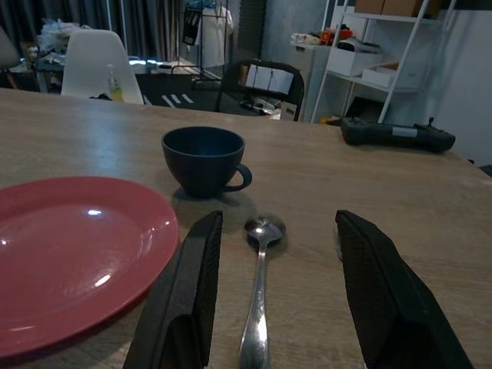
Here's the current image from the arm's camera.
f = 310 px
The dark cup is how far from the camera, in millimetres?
397

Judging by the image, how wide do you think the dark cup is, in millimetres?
82

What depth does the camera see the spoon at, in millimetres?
312

